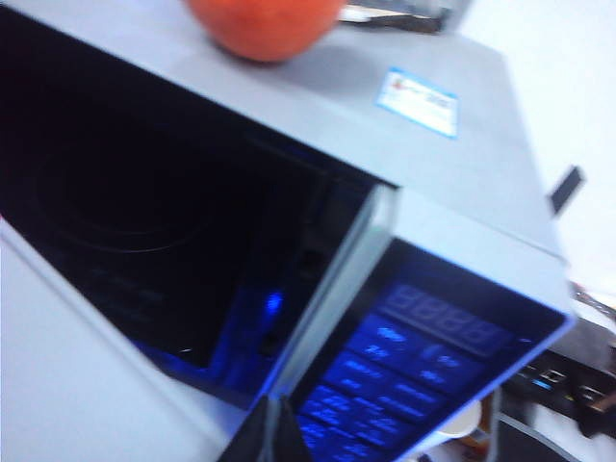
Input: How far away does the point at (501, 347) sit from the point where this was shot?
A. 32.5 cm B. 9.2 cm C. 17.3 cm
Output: C. 17.3 cm
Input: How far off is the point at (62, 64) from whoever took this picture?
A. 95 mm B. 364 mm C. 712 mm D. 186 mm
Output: D. 186 mm
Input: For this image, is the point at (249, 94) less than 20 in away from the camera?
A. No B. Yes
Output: B. Yes
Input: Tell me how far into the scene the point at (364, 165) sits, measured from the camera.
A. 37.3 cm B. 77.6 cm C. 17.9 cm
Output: C. 17.9 cm
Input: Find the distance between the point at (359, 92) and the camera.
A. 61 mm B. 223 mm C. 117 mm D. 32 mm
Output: B. 223 mm
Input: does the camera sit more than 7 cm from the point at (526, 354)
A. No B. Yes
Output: B. Yes
